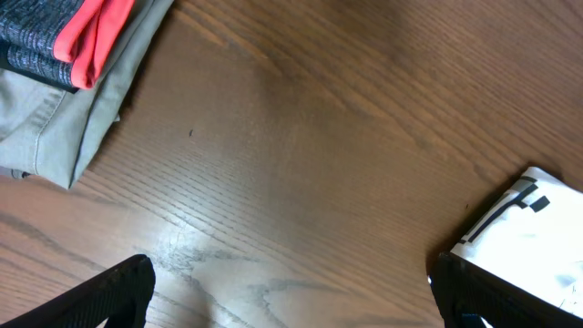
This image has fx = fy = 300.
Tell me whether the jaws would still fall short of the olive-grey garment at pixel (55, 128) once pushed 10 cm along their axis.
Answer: Yes
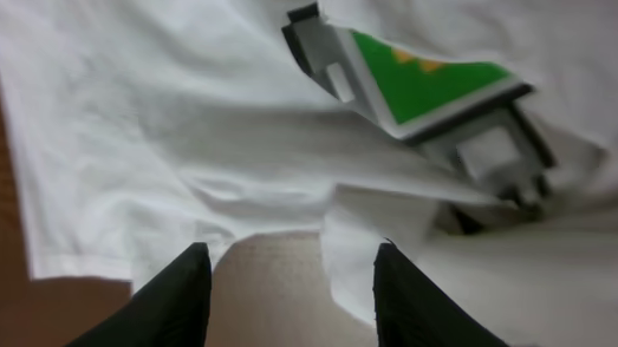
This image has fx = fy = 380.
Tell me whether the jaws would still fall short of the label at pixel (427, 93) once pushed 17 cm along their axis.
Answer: No
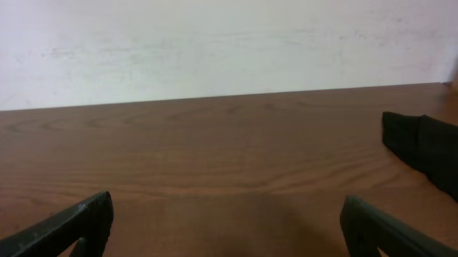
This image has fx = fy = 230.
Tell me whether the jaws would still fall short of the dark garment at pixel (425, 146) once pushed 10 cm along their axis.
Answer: Yes
